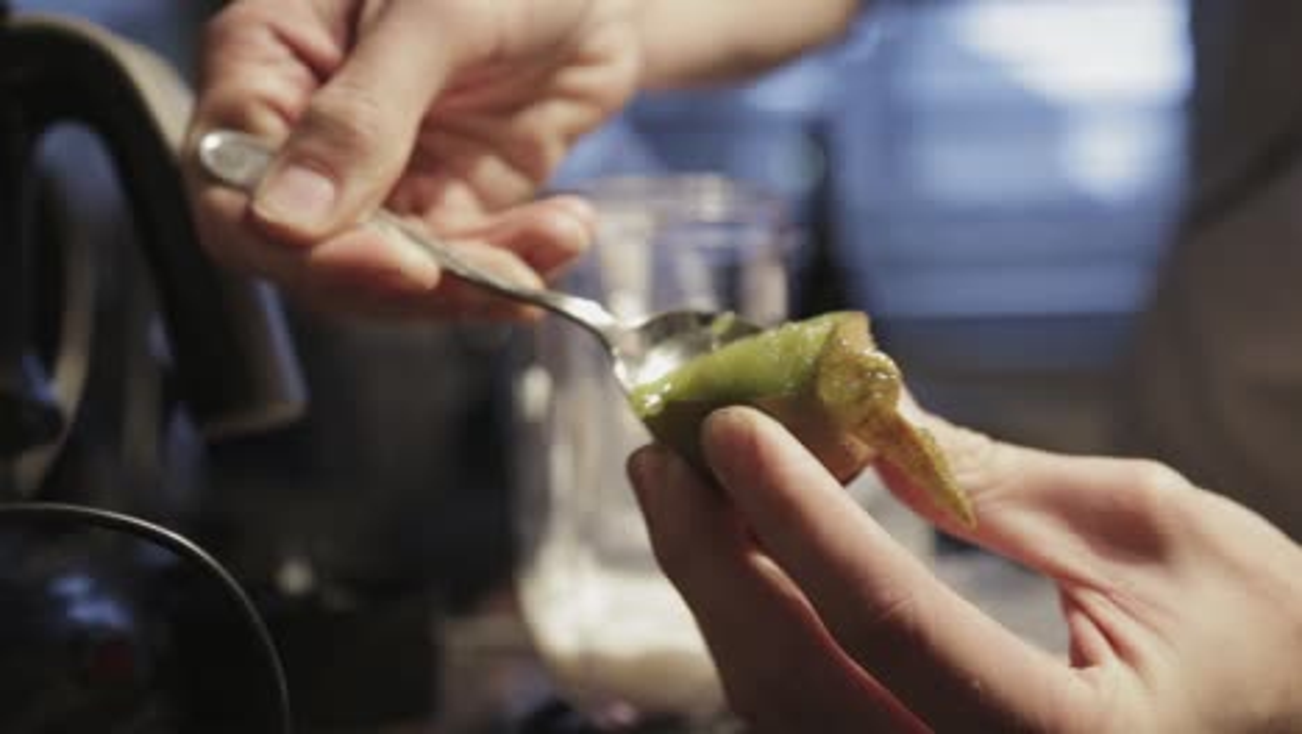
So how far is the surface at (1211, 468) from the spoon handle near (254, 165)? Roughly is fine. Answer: It comes to 35 cm.
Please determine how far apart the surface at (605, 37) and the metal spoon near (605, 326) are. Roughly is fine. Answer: 14 cm
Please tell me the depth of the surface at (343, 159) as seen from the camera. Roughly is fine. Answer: Close to 54 cm.
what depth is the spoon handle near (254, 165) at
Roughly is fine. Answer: The spoon handle near (254, 165) sits about 56 cm away.
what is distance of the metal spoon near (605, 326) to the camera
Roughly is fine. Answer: Roughly 54 cm.
